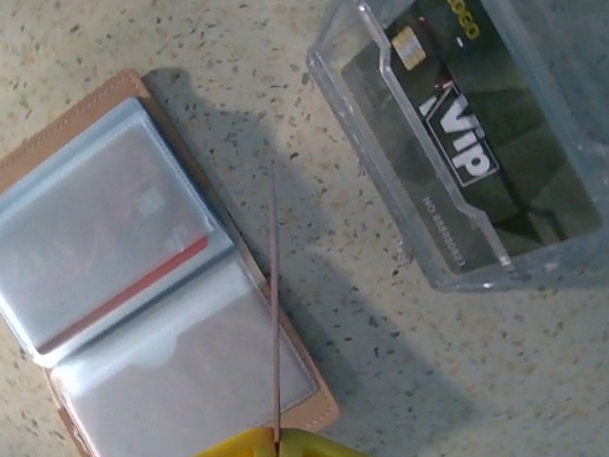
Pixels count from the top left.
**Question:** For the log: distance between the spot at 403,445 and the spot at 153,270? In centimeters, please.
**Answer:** 12.0 cm

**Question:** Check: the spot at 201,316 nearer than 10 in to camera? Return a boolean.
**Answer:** true

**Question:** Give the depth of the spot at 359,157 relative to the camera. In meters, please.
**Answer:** 0.200 m

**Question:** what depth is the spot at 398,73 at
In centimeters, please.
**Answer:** 17.6 cm

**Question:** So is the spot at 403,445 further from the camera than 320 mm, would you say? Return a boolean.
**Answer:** false

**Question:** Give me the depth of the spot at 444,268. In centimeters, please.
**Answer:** 19.9 cm

